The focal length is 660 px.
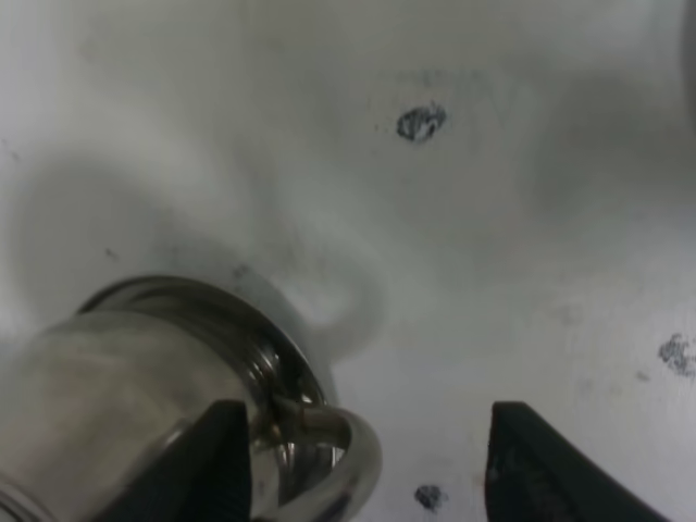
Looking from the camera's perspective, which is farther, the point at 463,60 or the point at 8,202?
the point at 8,202

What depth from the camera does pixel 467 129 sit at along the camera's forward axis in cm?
15.7

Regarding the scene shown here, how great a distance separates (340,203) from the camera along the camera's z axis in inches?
6.80

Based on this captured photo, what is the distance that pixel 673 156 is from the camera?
145mm

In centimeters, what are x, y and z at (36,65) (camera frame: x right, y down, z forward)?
(-9.2, -5.8, 19.2)

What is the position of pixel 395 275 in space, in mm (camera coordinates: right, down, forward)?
(11, 3, 173)

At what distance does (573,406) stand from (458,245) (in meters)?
0.05

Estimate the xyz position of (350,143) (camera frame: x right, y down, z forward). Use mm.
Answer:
(-1, -31, 168)

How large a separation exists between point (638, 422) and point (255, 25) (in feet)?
0.45

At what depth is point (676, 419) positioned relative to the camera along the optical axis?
0.16 metres

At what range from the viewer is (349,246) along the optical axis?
175 millimetres

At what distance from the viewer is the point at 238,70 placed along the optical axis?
172 mm

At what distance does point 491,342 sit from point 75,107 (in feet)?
0.44

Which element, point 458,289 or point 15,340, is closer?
point 458,289

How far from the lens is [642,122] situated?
14.5 cm

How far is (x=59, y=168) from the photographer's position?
199 millimetres

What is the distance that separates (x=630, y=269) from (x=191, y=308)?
11.8 cm

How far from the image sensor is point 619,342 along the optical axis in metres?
0.16

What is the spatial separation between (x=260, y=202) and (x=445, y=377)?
69 mm

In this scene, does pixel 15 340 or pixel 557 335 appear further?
pixel 15 340

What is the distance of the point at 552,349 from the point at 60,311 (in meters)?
0.15
